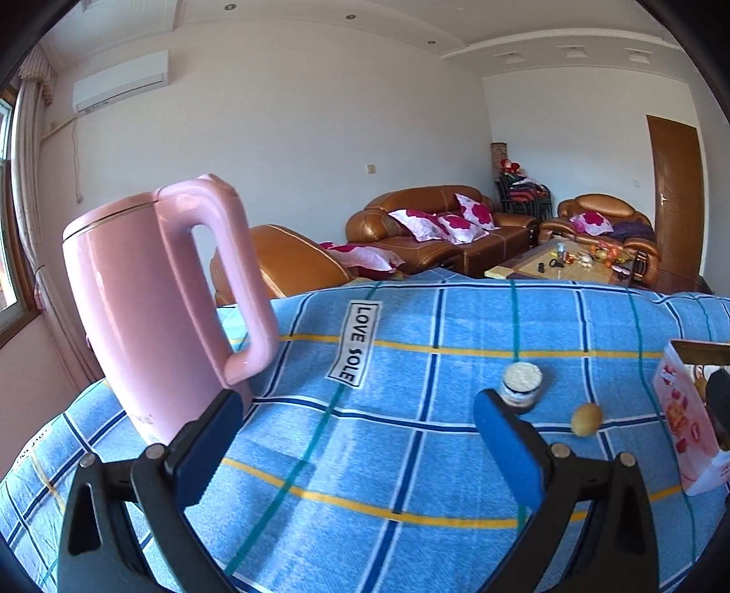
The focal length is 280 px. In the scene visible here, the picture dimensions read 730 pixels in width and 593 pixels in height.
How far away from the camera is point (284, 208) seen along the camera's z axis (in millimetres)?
2085

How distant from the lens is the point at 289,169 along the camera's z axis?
6.579 feet

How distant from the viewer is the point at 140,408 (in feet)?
0.559

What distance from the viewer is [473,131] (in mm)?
3099

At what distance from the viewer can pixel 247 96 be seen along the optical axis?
1591 mm

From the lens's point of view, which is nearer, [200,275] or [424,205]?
[200,275]

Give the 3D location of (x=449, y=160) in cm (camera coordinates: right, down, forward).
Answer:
(114.0, -187.0, 295.6)

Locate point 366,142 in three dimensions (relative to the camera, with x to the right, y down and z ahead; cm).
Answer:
(8.8, -161.6, 230.6)

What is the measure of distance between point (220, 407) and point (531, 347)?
0.253m

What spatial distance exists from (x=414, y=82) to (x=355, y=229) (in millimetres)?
2080

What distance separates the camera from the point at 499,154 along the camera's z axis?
339.5 cm

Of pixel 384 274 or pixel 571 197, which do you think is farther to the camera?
pixel 571 197

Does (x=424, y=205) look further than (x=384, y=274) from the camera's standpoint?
Yes

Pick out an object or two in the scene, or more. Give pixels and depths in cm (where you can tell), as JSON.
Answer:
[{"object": "white lid", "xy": [521, 388], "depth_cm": 18.0}, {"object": "small round yellow-brown fruit", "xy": [586, 420]}, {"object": "pink kettle", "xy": [151, 301], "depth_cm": 16.1}]

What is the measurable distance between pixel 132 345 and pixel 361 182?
2574mm

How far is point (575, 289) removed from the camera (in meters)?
0.234

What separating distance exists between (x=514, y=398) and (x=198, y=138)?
2278mm

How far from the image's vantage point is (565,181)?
275.0 centimetres
